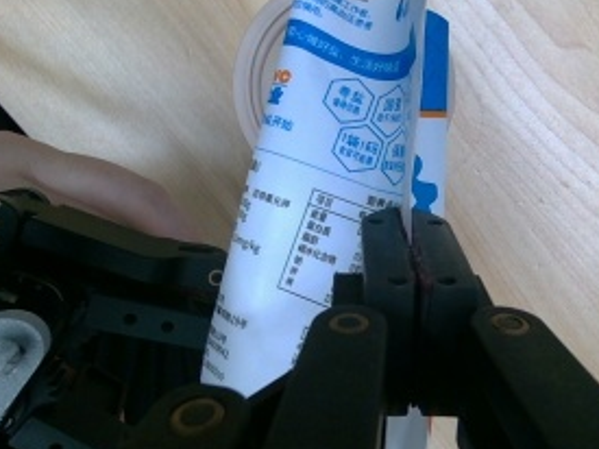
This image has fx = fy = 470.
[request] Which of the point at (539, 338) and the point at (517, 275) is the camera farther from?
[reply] The point at (517, 275).
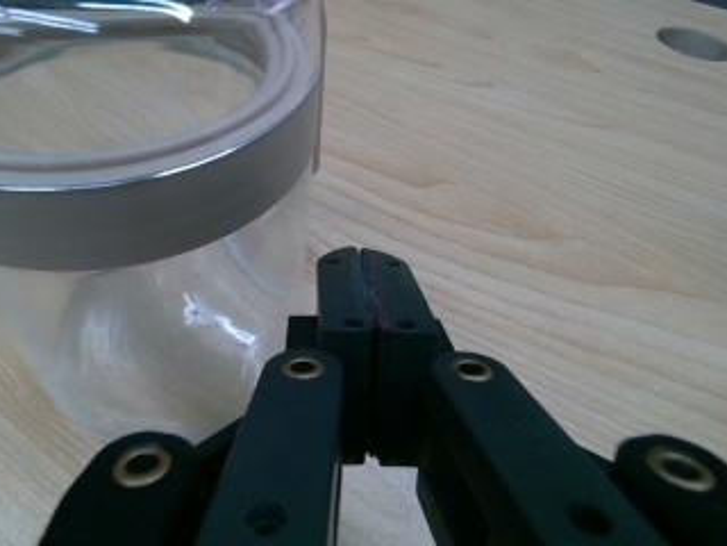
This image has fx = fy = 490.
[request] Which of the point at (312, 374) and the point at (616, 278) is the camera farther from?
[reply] The point at (616, 278).
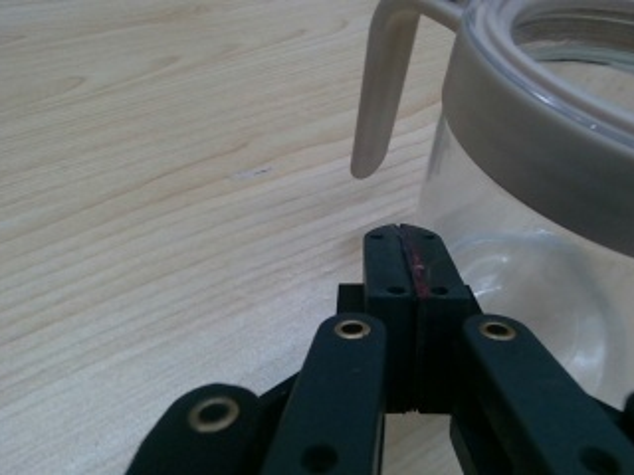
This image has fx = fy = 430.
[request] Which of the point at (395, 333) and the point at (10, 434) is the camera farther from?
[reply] The point at (10, 434).
